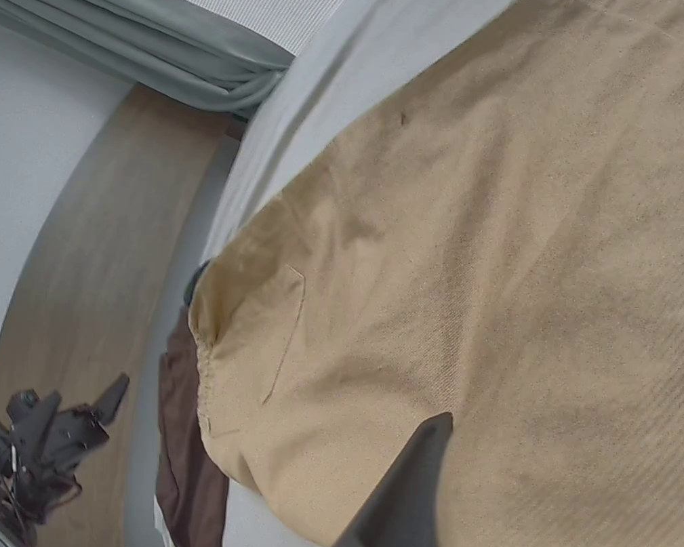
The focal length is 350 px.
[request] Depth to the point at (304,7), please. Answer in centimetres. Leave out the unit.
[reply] 102.4
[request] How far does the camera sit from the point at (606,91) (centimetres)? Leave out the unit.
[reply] 10.0
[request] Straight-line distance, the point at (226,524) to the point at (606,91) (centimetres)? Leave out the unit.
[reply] 51.4
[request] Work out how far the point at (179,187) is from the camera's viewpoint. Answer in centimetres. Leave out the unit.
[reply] 115.2
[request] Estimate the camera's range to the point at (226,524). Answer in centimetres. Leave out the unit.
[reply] 37.1
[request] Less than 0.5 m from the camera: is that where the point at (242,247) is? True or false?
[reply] true
